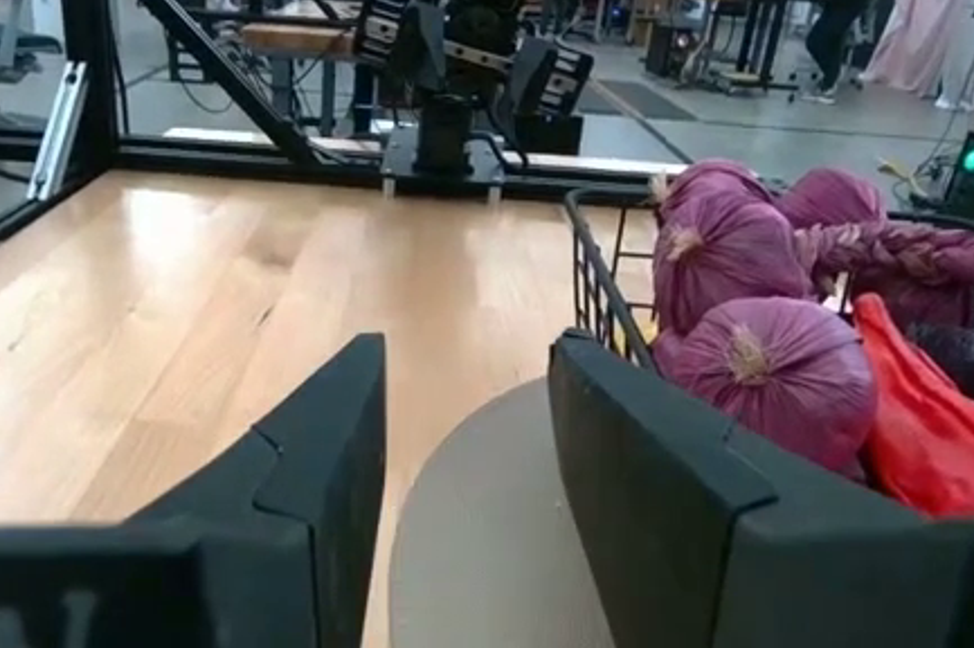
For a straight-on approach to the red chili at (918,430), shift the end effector 120 mm right and 54 mm down.
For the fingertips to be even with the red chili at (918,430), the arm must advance 62 mm.
